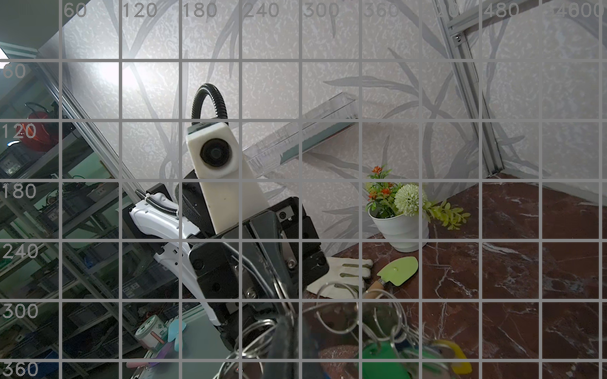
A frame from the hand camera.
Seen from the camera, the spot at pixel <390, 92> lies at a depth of twenty-eight inches.
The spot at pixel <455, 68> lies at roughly twenty-seven inches from the camera.
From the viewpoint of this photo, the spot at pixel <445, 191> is thirty-one inches away.
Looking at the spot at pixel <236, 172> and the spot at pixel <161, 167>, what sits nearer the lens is the spot at pixel <236, 172>.
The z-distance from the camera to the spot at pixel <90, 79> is twenty-six inches.
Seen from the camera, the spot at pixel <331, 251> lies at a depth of thirty-four inches.
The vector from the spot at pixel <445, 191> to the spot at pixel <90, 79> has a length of forty-five inches.
